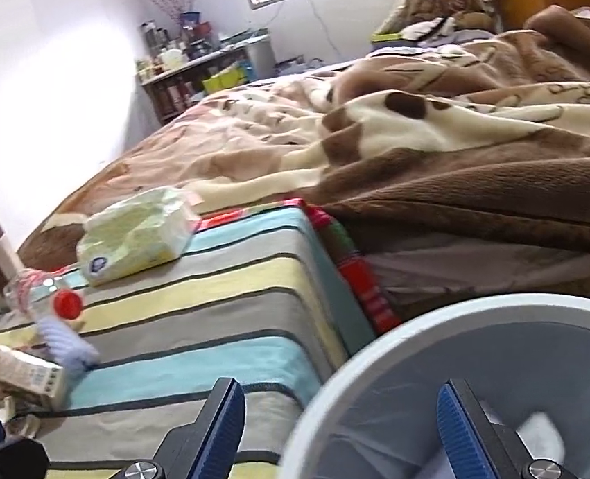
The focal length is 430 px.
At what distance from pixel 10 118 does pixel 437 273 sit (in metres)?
1.762

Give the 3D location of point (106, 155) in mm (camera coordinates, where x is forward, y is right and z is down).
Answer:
(2038, -979, -448)

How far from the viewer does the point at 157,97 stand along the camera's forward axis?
246.6 centimetres

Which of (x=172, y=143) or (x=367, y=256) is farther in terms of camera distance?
(x=172, y=143)

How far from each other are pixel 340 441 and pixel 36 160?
1845mm

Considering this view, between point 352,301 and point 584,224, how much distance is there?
0.965 feet

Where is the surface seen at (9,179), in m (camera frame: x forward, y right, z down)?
(1.427, -1.151, -0.269)

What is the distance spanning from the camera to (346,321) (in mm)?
478

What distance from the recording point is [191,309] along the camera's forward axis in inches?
14.06

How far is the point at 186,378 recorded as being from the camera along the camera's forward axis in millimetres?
284

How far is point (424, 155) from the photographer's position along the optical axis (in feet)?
2.007

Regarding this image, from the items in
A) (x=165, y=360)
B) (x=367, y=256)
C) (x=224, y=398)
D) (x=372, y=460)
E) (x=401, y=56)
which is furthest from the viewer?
(x=401, y=56)

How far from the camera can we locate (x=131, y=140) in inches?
88.69

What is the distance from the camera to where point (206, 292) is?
0.373 m

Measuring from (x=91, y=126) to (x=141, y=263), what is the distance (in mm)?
1845

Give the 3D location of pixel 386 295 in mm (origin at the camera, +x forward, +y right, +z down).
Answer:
(513, 112, 68)

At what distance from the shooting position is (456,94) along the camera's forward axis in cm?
79.8

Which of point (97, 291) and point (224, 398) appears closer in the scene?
point (224, 398)

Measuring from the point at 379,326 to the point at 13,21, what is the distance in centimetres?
200.6

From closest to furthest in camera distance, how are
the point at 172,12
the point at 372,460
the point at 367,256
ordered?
the point at 372,460 → the point at 367,256 → the point at 172,12

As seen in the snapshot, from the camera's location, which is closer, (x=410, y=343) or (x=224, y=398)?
(x=224, y=398)

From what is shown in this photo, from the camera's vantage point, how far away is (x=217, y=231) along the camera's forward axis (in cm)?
47.7

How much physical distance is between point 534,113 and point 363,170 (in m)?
0.321
